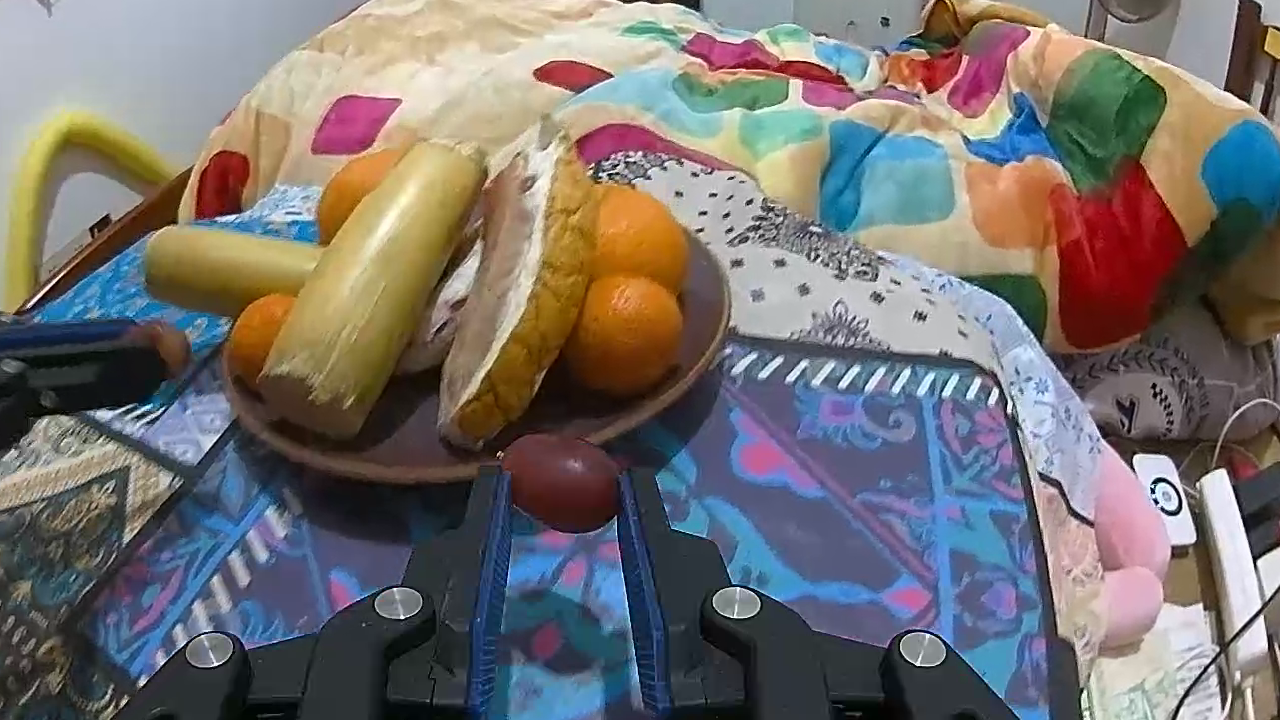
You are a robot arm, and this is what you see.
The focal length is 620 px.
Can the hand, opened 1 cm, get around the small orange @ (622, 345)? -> no
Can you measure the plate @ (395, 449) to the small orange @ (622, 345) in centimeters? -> 7.4 cm
